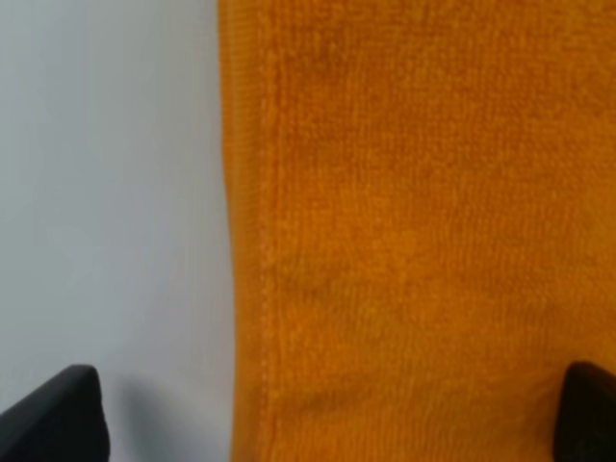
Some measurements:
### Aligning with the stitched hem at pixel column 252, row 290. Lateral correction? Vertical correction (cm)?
1.5 centimetres left, then 2.1 centimetres up

